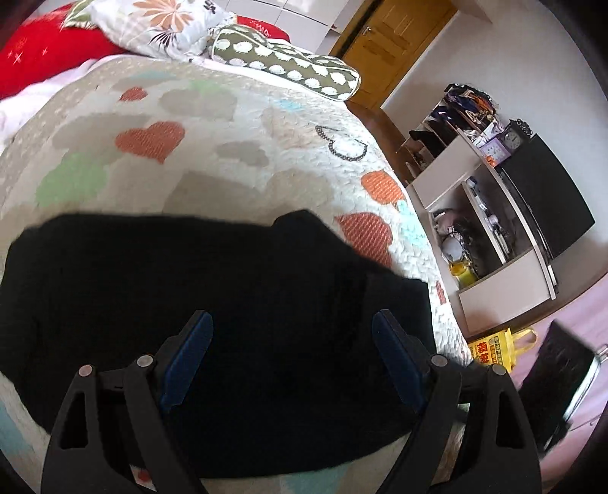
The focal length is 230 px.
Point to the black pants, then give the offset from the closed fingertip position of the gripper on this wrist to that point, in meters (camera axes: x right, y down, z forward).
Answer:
(213, 304), offset (-0.054, 0.003, 0.020)

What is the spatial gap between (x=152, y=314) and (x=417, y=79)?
3.263 m

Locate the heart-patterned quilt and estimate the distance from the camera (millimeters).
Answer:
[227,144], 275 millimeters

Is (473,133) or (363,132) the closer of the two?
(363,132)

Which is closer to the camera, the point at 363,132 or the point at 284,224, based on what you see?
the point at 284,224

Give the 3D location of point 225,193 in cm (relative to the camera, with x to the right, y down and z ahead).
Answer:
(-7.0, -5.8, 23.2)

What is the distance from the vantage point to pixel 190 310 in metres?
0.141

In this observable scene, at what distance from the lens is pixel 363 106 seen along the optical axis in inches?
99.20

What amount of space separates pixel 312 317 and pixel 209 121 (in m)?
0.292

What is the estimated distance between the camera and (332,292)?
0.650ft

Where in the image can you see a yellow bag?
(494, 349)

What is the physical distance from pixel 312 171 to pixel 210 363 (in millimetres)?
262

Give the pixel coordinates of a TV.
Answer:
[547, 201]

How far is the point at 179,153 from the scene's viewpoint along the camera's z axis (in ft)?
0.769

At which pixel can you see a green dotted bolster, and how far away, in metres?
[288,64], 0.452 metres

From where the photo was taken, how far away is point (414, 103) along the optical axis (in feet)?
6.907

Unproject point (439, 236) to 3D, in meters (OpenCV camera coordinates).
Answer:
(0.954, -0.078, 1.305)

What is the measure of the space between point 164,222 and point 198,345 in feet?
0.346

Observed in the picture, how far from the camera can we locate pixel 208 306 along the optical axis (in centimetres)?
14.9

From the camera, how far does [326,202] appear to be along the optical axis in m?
0.284

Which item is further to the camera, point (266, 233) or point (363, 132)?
point (363, 132)

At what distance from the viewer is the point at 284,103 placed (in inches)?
15.97
